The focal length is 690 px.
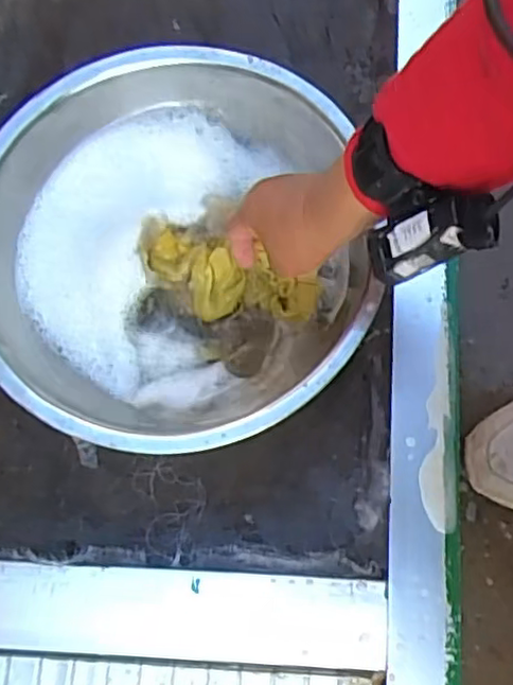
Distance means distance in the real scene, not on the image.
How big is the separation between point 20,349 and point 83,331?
0.054 meters

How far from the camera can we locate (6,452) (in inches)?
23.46

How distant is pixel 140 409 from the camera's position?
0.566m

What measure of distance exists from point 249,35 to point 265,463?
1.421 feet

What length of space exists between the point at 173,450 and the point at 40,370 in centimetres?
13.1

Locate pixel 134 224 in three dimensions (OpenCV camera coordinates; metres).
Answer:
(-0.105, -0.102, 0.603)

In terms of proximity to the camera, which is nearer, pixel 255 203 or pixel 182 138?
pixel 255 203

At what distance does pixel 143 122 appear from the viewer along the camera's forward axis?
2.055 ft

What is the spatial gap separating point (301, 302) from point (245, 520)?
0.188 metres

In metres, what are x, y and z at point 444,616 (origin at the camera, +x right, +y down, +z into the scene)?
(0.143, 0.208, 0.514)

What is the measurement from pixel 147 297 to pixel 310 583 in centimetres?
27.1

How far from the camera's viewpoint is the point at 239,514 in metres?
0.571

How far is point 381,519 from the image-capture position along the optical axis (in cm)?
54.9

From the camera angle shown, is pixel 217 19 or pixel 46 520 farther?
pixel 217 19

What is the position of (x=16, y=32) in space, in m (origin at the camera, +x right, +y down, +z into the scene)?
(-0.241, -0.312, 0.708)

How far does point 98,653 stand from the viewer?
1.728ft

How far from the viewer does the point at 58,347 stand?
0.594 meters

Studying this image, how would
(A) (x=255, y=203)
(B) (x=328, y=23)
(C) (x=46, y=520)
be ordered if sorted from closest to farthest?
1. (A) (x=255, y=203)
2. (C) (x=46, y=520)
3. (B) (x=328, y=23)

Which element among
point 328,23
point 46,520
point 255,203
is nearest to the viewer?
point 255,203

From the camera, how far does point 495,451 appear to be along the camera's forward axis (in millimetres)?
528

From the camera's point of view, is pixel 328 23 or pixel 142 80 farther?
pixel 328 23

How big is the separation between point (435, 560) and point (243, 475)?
170 mm

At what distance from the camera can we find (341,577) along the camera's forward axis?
53.0 cm
